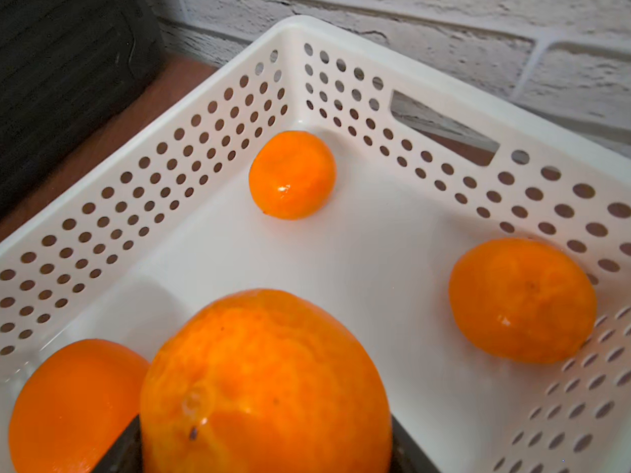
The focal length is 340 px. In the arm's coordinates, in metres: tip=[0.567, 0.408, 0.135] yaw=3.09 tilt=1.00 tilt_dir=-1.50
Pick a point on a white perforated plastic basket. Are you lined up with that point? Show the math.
White perforated plastic basket: at (155, 238)
Where the gripper would land, going straight down: (267, 432)
Error right in the image ≈ -0.106 m
Error up in the image ≈ 0.124 m
Image right, in the arm's axes = (cos(yaw), sin(yaw)) = (cos(3.09), sin(3.09)) = (-0.999, 0.052)
Image up, in the arm's axes = (-sin(yaw), cos(yaw)) = (-0.052, -0.999)
Move = error right × image right + error up × image up = -0.106 × (-0.999, 0.052) + 0.124 × (-0.052, -0.999) = (0.099, -0.129) m
Target = tip + move = (0.567, 0.408) + (0.099, -0.129) = (0.666, 0.279) m
Distance to move = √(0.099² + (-0.129)²) = 0.163 m
Lined up (within 0.02 m)? 0.163 ≥ 0.02, so no
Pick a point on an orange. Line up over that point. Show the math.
Orange: at (266, 422)
Where the gripper would land, going straight down: (267, 432)
Error right in the image ≈ 0.006 m
Error up in the image ≈ 0.000 m
Image right, in the arm's axes = (cos(yaw), sin(yaw)) = (cos(3.09), sin(3.09)) = (-0.999, 0.052)
Image up, in the arm's axes = (-sin(yaw), cos(yaw)) = (-0.052, -0.999)
Move = error right × image right + error up × image up = 0.006 × (-0.999, 0.052) + 0.000 × (-0.052, -0.999) = (-0.006, 0.000) m
Target = tip + move = (0.567, 0.408) + (-0.006, 0.000) = (0.561, 0.408) m
Distance to move = √((-0.006)² + 0.000²) = 0.006 m
Lined up already (within 0.02 m)? 0.006 < 0.02, so yes
